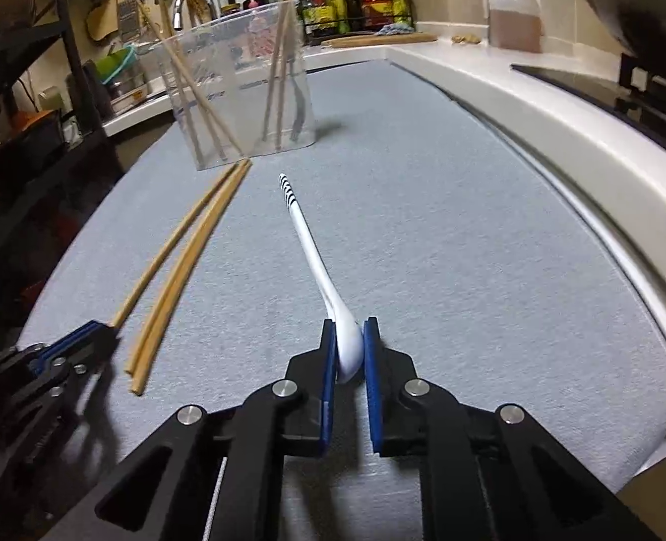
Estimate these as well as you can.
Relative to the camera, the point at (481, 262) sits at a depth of 15.4 cm.
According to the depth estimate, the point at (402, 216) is 19.2 cm from the camera.
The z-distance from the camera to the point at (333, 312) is 14.1 cm.
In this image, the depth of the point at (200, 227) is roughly 21.7 cm.
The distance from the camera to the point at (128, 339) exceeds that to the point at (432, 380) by 4.0 cm.
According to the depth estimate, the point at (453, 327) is 13.0 cm from the camera.
